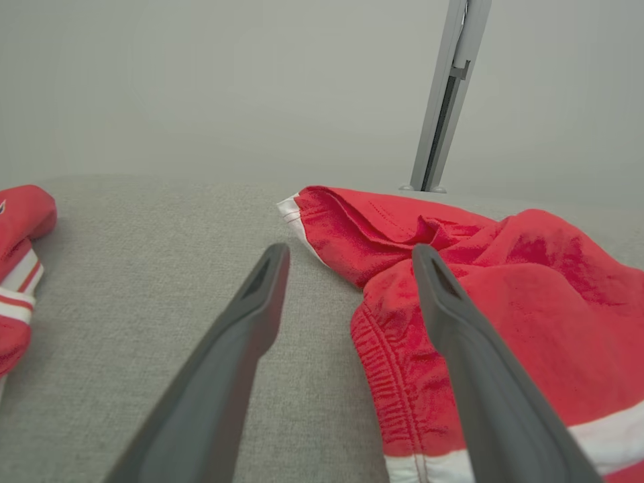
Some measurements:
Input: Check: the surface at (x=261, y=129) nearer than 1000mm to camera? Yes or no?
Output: Yes.
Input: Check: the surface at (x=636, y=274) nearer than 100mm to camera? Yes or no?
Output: No.
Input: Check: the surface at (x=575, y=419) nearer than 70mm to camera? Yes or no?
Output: No.
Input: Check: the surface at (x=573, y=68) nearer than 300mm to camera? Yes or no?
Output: No.
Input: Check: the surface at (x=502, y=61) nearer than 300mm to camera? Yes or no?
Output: No.
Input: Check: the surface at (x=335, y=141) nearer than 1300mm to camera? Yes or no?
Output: Yes.
